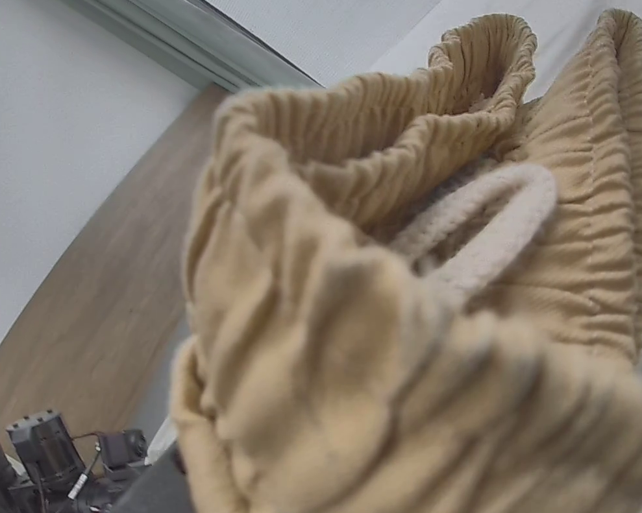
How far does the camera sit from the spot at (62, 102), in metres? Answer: 0.954m from the camera.
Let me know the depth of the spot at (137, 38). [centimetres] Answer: Maybe 114.9cm.
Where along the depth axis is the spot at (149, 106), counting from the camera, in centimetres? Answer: I'd say 117.1cm.
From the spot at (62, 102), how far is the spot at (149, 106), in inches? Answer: Best guess: 13.8in.
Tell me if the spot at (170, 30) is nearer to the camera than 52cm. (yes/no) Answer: no
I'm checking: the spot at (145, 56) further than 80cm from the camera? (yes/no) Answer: yes
